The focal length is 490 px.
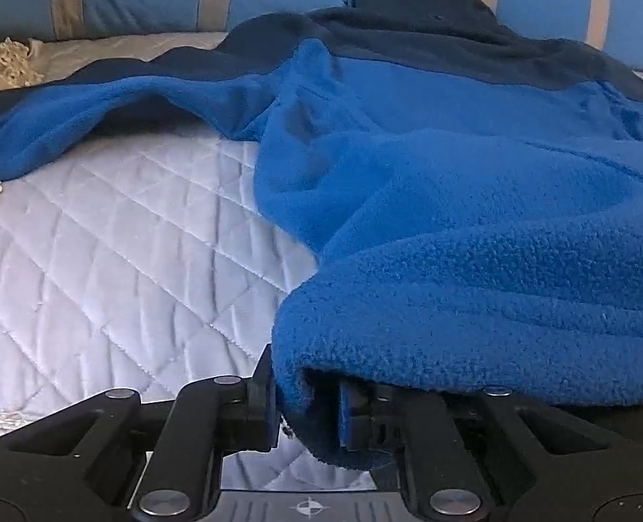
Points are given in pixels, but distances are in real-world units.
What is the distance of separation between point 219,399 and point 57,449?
0.113 ft

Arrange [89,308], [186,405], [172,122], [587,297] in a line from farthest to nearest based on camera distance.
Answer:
[172,122], [89,308], [587,297], [186,405]

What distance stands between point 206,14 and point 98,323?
46.2cm

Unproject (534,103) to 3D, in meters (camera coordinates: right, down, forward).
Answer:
(0.245, -0.179, 0.501)

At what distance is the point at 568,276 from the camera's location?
113mm

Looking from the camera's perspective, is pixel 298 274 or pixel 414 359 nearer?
pixel 414 359

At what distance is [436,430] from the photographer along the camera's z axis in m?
0.082

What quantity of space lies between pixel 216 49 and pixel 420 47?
0.242 m

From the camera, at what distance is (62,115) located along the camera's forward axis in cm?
33.8

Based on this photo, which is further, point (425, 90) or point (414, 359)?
point (425, 90)

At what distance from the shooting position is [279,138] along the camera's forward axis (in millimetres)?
352

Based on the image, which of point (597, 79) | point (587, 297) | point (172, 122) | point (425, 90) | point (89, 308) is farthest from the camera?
point (597, 79)

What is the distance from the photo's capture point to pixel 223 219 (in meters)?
0.322

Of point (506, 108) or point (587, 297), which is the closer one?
point (587, 297)

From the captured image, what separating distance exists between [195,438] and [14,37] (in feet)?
2.105

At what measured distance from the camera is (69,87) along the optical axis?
14.44 inches

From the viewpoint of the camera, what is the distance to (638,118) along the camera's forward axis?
1.592 ft

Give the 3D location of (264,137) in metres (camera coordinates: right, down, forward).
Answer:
(-0.044, -0.095, 0.367)

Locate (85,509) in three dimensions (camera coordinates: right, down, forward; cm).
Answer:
(-3.2, 3.5, 5.5)

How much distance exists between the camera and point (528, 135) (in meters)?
0.447

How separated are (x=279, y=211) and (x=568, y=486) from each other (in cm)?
25.3

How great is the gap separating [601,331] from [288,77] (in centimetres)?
39.8

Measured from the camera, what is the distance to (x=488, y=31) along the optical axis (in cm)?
56.9
